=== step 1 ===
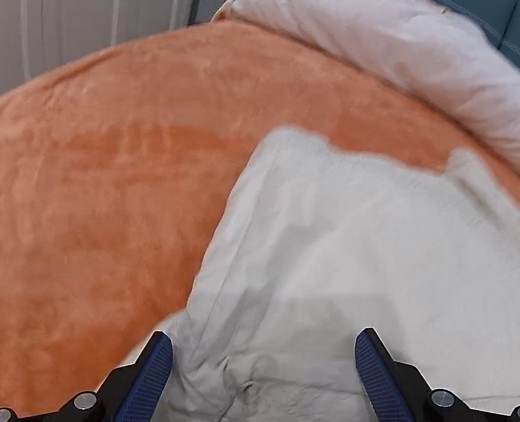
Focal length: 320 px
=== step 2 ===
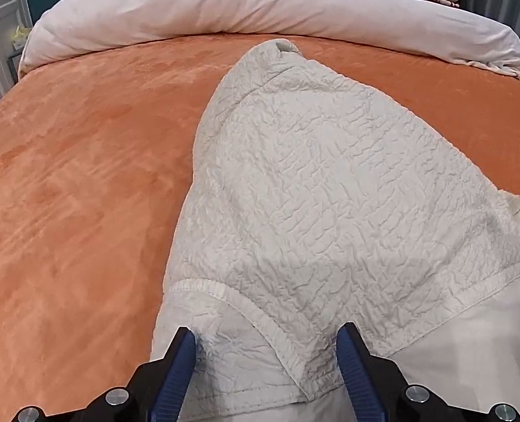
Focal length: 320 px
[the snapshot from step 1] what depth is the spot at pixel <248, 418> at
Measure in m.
It's 0.105 metres away.
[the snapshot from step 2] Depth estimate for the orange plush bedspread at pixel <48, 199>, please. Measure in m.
Somewhere near 0.324 metres.
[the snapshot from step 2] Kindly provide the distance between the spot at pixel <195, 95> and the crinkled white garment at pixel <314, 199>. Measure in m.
My estimate is 0.406 metres.
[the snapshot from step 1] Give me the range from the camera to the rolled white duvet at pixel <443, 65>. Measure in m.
Maybe 0.529 metres.
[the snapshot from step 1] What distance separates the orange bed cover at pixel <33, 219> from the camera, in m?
I'd say 0.165 metres.
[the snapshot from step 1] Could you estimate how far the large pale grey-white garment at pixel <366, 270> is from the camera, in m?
I'd say 0.144 metres.
